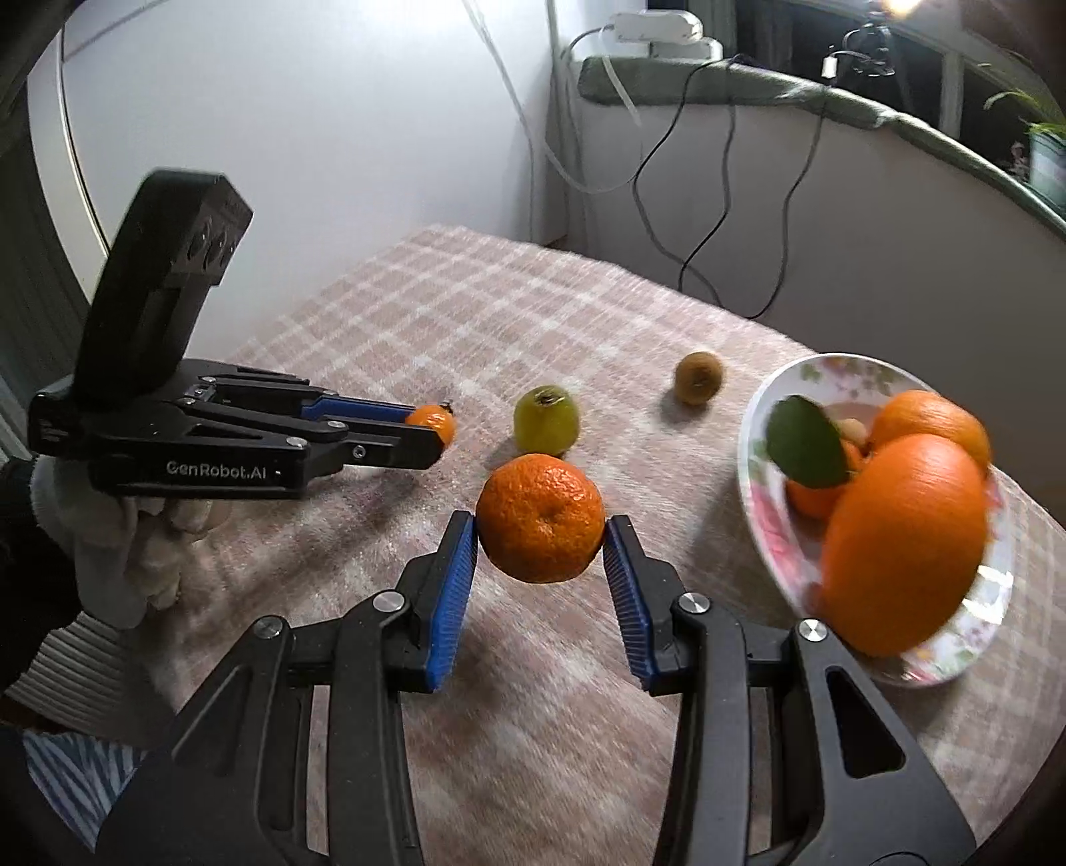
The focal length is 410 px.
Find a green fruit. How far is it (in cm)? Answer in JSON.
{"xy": [545, 416], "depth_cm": 18.6}
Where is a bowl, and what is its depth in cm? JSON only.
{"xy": [853, 386], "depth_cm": 17.9}
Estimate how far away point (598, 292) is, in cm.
29.8
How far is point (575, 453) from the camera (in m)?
0.20
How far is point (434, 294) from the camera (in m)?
0.32
